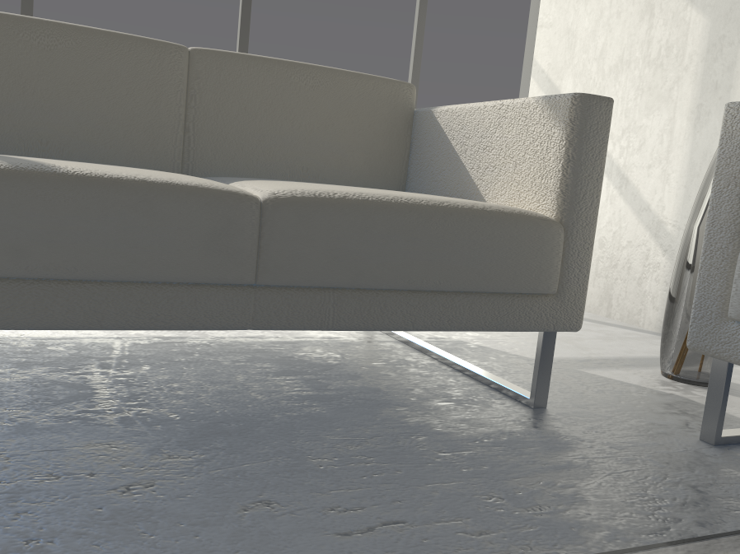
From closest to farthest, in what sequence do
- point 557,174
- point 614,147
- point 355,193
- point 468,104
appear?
point 355,193 → point 557,174 → point 468,104 → point 614,147

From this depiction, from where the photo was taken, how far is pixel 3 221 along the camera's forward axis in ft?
3.03

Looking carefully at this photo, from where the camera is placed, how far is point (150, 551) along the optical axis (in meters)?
0.74

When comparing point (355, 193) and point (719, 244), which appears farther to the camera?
point (719, 244)

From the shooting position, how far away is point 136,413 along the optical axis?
114cm

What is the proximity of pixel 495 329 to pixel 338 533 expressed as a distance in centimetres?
59

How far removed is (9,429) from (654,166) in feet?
7.00

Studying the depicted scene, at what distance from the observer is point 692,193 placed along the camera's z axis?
91.5 inches

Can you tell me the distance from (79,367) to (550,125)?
988 mm

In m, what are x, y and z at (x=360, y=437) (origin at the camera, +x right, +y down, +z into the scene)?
(-0.01, 0.25, 1.14)

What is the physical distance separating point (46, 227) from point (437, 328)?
64cm

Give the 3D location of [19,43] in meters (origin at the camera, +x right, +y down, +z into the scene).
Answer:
(-0.69, -0.46, 1.43)

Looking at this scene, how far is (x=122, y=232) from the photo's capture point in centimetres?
99

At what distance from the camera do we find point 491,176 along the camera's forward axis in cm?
153

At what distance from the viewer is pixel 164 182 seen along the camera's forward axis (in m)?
1.02

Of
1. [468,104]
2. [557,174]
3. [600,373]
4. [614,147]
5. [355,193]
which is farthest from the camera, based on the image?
[614,147]

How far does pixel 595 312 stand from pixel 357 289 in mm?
1725

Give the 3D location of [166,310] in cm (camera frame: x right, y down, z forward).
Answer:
(-29, 5, 105)

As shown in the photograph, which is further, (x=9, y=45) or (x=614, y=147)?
(x=614, y=147)

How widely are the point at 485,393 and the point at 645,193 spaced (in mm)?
1345

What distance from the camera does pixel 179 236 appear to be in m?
1.02

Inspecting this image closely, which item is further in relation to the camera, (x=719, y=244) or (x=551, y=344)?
(x=551, y=344)

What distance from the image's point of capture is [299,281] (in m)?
1.12
